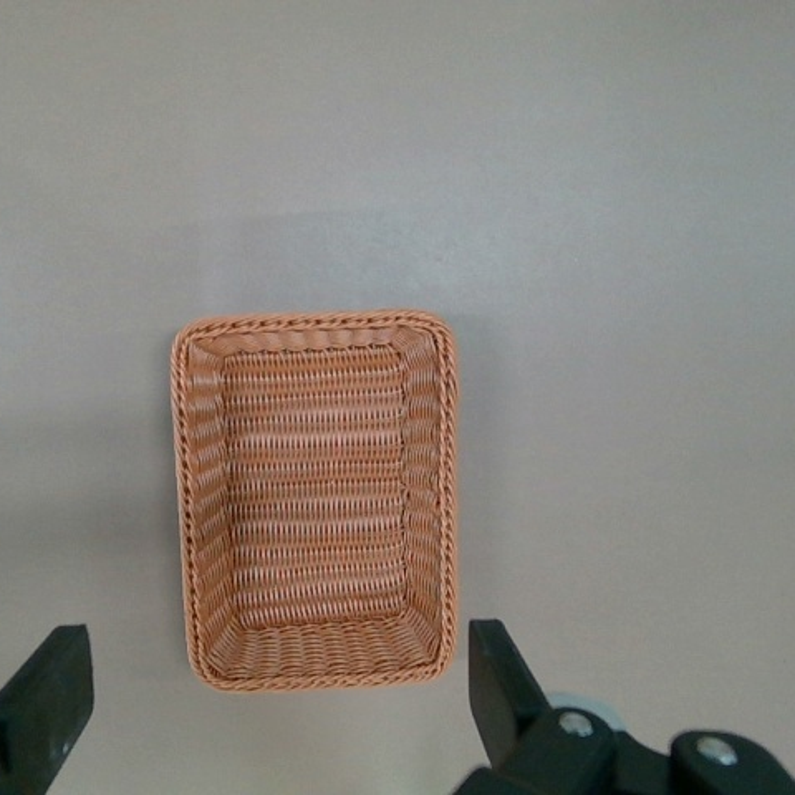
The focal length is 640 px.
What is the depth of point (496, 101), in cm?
57.5
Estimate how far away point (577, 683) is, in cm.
64.4
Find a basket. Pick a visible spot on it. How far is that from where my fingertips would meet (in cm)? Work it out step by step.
Where the fingertips would meet: at (281, 633), depth: about 16.4 cm
Basket: at (313, 421), depth: about 60.7 cm
Ahead = object depth - fingertip depth = 60.7 - 16.4 = 44.3 cm
Right of the fingertips: about 0.2 cm
Down from the fingertips: about -4.0 cm
Straight-line distance = sqrt(ahead^2 + right^2 + down^2) = sqrt(44.3^2 + 0.2^2 + (-4.0)^2) = 44.5 cm
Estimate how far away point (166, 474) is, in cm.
61.3
